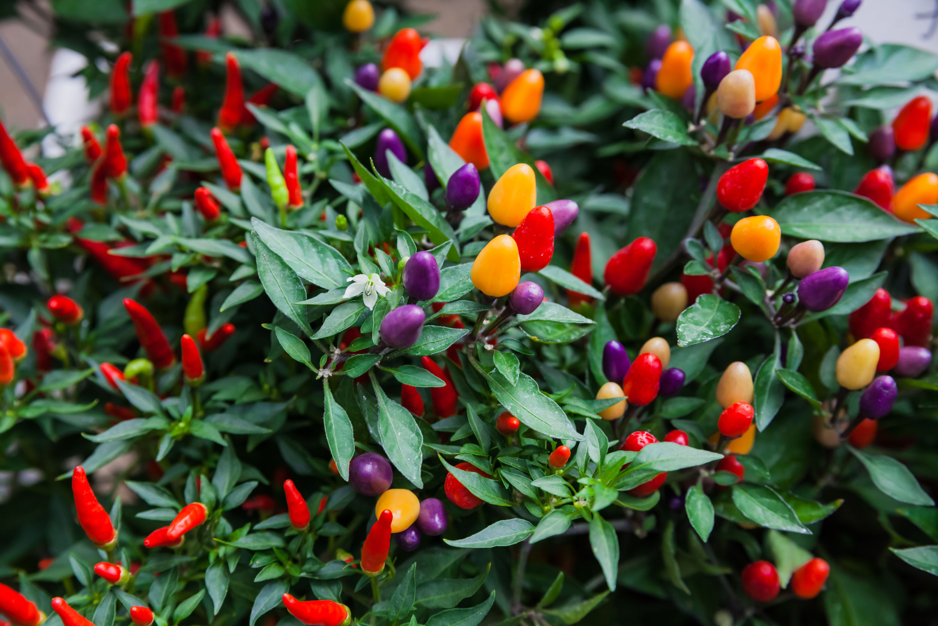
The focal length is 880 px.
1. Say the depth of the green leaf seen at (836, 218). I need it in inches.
~11.7 in.
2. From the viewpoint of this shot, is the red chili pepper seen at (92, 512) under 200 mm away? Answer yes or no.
No.
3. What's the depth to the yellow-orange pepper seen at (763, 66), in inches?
~10.8 in.
